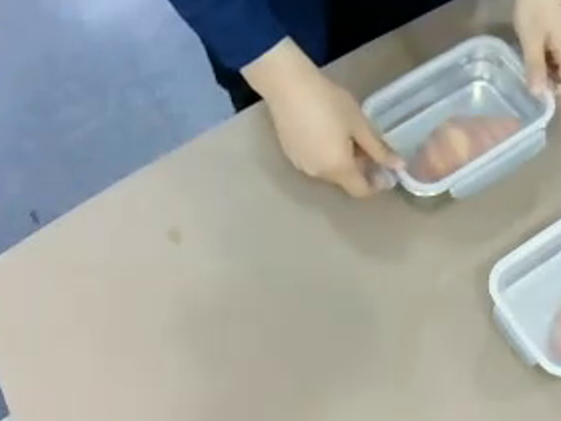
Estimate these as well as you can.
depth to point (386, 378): 27.3 in
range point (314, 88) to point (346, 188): 4.1 in
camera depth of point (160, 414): 28.3 in
